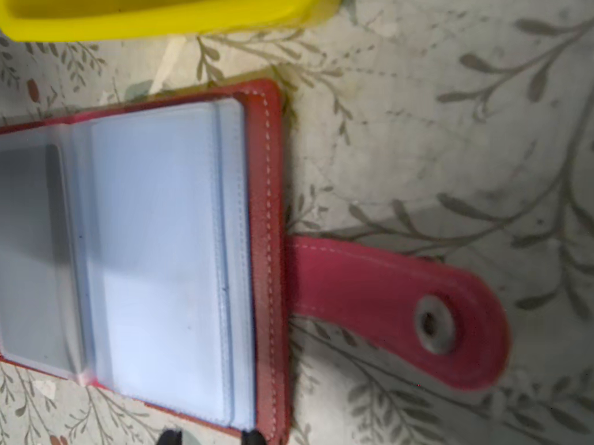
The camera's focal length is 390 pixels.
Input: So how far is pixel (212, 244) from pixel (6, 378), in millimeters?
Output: About 153 millimeters
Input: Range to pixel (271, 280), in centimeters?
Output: About 11.2 centimeters
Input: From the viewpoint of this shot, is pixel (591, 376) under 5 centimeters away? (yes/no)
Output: No
